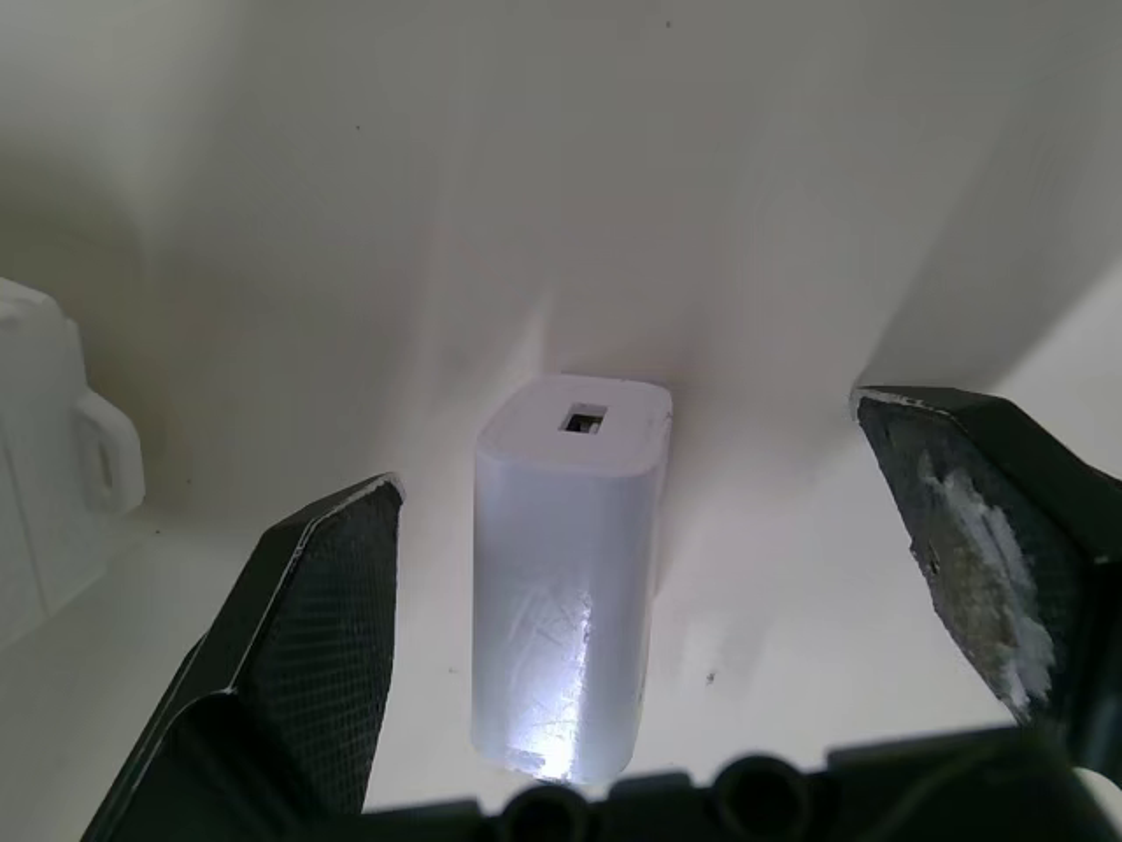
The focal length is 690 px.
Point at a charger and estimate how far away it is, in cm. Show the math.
Location: (570, 599)
Endpoints: (474, 569), (651, 588)
Span in pixels = √((651 − 474)² + (588 − 569)²) = 178 px
Actual span ≈ 2.4 cm
Depth = focal length × actual span / span in pixels = 690 × 2.4 / 178 = 9.3 cm
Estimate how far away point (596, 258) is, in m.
0.10
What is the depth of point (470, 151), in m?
0.10
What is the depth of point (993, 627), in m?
0.07
